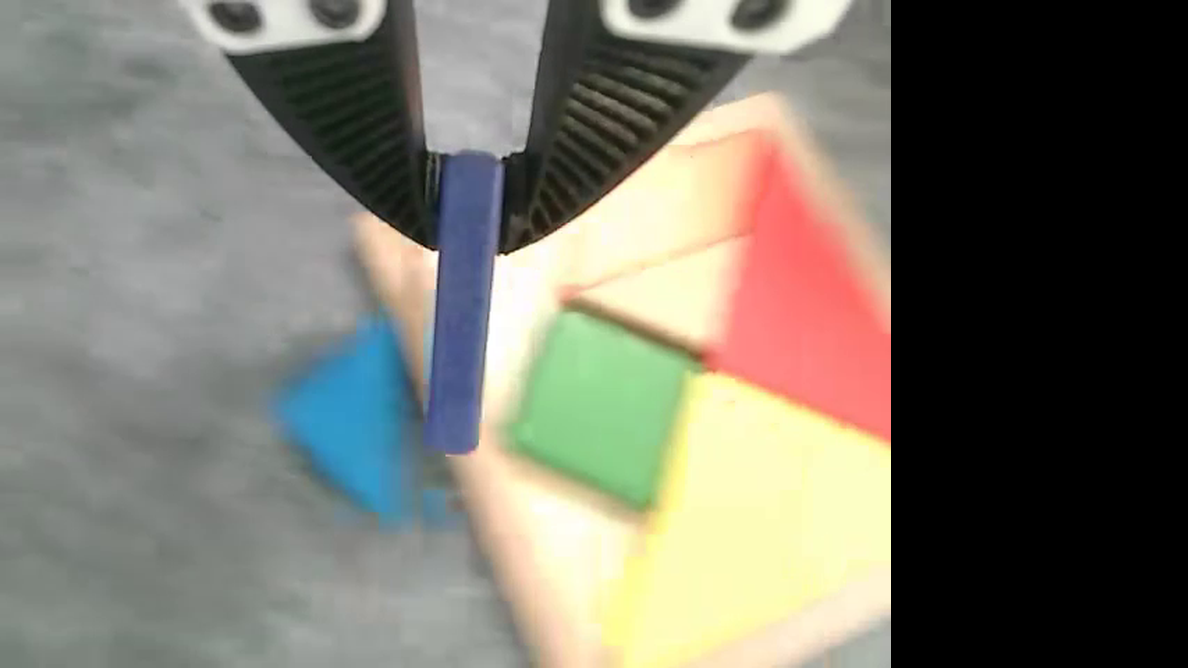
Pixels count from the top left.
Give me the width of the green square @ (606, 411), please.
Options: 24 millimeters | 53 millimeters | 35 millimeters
35 millimeters
